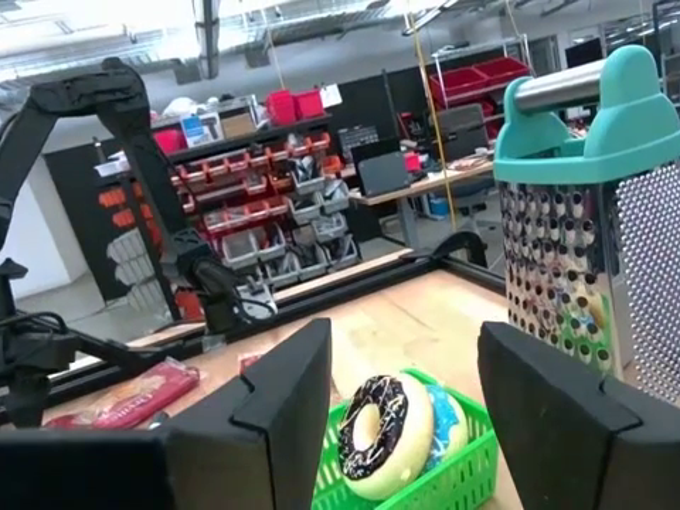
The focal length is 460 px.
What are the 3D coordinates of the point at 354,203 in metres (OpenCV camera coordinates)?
(0.077, -0.262, 2.336)

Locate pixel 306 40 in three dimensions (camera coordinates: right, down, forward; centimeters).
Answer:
(-34.9, -226.9, 486.6)

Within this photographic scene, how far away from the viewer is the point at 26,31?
3.90 metres

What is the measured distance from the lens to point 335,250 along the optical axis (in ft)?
7.86

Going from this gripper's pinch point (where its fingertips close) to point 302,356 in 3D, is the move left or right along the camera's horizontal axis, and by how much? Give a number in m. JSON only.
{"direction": "left", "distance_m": 0.022}

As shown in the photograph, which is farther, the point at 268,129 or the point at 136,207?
the point at 136,207

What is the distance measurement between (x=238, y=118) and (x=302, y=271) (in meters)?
0.81

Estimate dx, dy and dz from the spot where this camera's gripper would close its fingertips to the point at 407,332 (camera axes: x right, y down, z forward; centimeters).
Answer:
(7.0, 7.9, 46.9)

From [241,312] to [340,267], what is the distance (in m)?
1.68

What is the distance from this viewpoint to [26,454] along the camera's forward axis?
0.118 feet

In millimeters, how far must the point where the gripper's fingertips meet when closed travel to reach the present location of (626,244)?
223

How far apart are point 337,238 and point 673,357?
6.899 ft

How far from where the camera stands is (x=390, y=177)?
2.30 m

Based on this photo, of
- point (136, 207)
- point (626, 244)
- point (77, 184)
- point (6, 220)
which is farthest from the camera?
point (77, 184)

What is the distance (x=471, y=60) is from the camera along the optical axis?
4.93 meters

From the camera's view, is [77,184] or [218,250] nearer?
[218,250]

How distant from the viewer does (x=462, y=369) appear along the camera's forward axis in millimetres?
460

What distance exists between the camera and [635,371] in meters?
0.28

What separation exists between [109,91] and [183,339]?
1.194 ft

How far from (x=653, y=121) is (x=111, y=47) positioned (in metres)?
5.01

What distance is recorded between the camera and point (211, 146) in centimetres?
218.2

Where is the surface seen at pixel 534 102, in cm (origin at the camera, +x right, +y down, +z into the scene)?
(14.1, -11.0, 32.6)

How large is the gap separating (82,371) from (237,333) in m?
0.24

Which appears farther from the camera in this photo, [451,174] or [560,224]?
[451,174]

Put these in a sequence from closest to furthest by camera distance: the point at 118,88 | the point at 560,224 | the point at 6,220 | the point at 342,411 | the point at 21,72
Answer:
the point at 560,224, the point at 342,411, the point at 6,220, the point at 118,88, the point at 21,72

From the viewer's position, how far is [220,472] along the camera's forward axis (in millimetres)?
45

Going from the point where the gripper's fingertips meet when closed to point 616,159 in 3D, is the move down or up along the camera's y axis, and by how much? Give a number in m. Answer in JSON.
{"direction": "up", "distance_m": 0.074}
